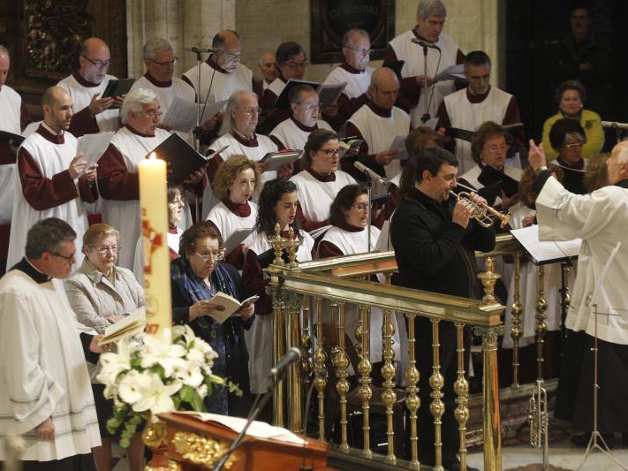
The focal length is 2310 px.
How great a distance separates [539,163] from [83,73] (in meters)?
6.59

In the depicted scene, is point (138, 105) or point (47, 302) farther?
point (138, 105)

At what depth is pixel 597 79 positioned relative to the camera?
948 inches

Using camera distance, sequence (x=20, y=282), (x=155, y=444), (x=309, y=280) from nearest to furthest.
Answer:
1. (x=155, y=444)
2. (x=20, y=282)
3. (x=309, y=280)

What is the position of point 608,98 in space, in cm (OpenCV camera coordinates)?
(306, -142, 2403)

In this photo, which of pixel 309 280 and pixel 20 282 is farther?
pixel 309 280

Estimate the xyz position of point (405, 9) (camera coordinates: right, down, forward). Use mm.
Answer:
(957, -2357, 24108)

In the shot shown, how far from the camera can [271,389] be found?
605 centimetres

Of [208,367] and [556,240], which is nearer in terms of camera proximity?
[208,367]

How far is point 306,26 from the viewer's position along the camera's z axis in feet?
85.7

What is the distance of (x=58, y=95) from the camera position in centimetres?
1595

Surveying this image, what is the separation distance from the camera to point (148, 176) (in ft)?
20.0

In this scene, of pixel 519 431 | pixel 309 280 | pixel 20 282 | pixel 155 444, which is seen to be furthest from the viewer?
pixel 519 431

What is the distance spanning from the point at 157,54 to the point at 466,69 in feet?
8.77

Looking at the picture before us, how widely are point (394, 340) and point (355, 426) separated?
1.69 m

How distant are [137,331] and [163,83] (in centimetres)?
1077

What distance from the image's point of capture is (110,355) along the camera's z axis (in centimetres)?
687

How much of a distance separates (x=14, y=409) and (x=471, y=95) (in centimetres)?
1086

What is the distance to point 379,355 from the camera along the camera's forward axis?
48.4 feet

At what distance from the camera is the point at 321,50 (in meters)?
26.0

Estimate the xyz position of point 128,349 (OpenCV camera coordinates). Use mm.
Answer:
(-543, 333, 6770)

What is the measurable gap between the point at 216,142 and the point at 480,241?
19.0ft

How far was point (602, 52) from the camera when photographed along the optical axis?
78.9 ft
